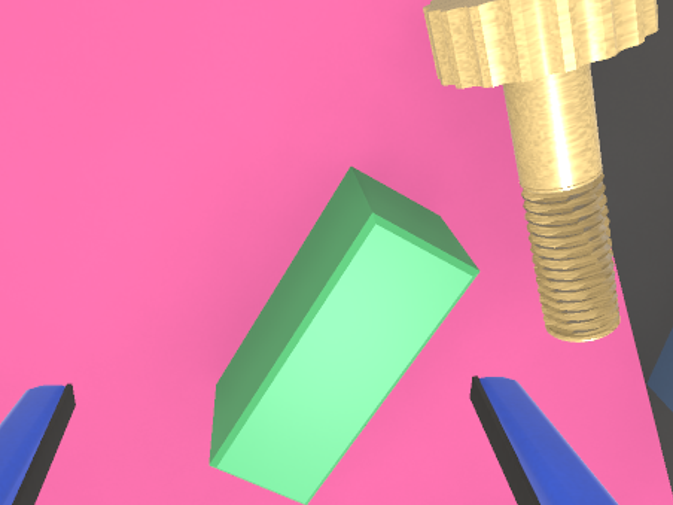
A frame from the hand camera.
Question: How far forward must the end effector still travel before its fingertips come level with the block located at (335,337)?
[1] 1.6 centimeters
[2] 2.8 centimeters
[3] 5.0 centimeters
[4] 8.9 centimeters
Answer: [1]

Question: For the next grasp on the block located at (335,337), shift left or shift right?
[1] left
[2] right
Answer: [2]

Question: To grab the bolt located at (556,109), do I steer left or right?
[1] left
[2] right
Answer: [2]

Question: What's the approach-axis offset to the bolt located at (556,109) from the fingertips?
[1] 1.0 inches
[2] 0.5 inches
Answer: [1]

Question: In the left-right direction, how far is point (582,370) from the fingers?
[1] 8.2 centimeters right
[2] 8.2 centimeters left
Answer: [1]

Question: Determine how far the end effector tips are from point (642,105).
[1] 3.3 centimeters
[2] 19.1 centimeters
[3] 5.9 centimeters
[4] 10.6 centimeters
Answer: [4]

